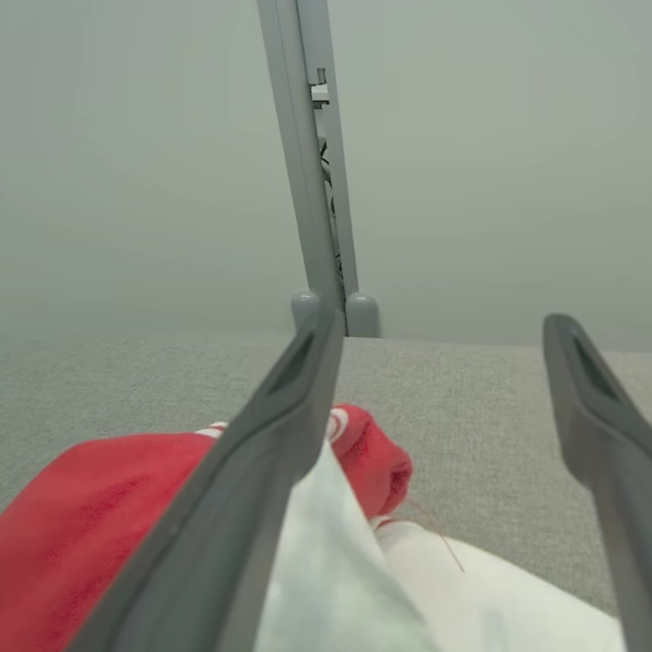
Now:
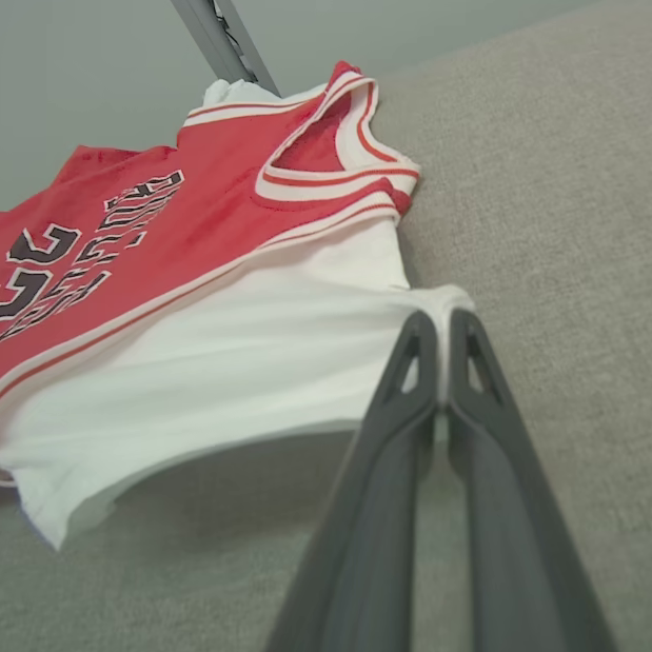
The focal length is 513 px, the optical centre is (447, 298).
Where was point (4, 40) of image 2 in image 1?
[96, 113]
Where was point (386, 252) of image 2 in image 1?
out of view
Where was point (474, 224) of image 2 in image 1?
out of view
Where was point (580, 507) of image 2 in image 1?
out of view
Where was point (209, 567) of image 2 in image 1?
out of view
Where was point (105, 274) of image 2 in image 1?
out of view
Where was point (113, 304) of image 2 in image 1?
out of view
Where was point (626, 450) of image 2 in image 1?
out of view
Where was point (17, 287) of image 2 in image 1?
out of view
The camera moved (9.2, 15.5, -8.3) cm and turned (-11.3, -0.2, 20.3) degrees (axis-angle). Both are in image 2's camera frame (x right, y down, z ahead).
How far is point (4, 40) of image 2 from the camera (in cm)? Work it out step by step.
In image 1: (96, 113)
Lens distortion: too large to triangulate
Depth: about 60.3 cm
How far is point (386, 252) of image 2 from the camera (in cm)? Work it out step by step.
In image 1: out of view, so can't triangulate
Depth: about 18.3 cm
